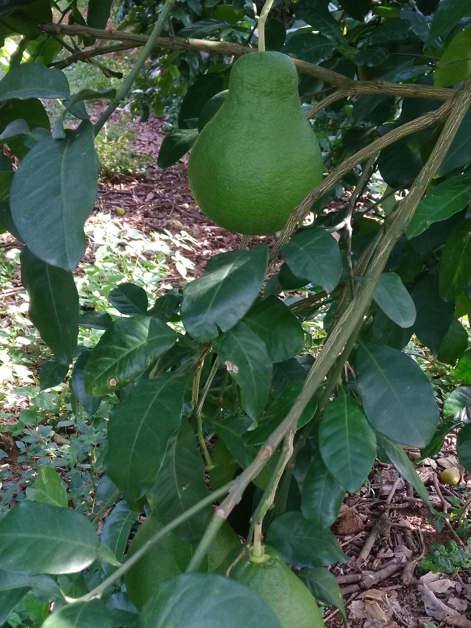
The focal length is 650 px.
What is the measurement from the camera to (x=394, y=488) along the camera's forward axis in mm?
2397

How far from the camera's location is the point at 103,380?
2.28 feet

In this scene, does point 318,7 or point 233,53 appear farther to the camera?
point 318,7

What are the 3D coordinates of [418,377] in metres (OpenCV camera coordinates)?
(0.20, 0.07, 0.68)

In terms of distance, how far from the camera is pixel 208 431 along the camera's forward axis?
113 cm

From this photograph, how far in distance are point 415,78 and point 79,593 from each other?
3.33 ft

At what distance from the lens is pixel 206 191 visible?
0.75 m

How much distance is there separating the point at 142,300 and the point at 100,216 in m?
3.23

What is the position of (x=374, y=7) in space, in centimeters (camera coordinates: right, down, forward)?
(31, -67, 145)

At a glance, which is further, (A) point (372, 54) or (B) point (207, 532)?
(A) point (372, 54)

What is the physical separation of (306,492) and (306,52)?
0.78m

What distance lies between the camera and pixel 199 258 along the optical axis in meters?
4.01

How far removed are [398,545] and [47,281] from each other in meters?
1.81

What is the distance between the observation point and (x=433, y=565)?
207 cm

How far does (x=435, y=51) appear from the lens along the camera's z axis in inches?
50.7

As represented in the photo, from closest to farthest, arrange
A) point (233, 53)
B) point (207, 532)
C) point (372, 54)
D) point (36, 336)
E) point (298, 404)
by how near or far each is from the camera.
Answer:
point (207, 532) → point (298, 404) → point (233, 53) → point (372, 54) → point (36, 336)

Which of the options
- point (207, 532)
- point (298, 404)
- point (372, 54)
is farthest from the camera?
point (372, 54)

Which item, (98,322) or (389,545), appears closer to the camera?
(98,322)

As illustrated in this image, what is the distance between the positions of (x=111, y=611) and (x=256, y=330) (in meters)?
0.32

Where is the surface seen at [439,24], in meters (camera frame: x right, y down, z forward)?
(0.30, -0.43, 0.97)

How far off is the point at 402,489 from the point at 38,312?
1.98 metres

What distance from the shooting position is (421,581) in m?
2.06

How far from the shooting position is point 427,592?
2016mm
